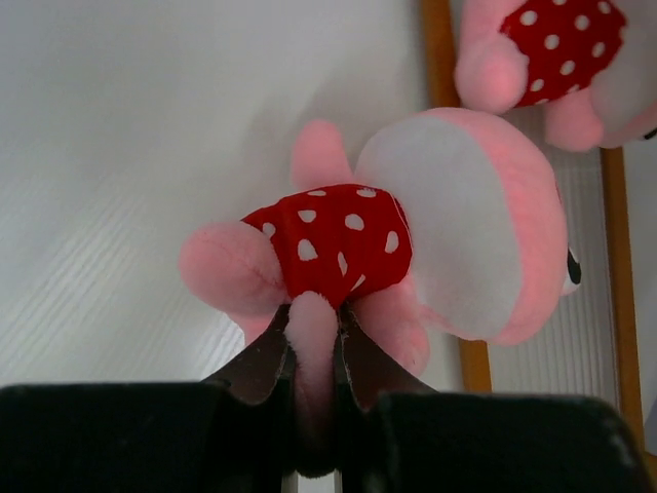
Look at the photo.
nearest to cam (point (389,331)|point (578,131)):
point (389,331)
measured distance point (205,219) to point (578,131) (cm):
24.1
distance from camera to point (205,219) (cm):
24.1
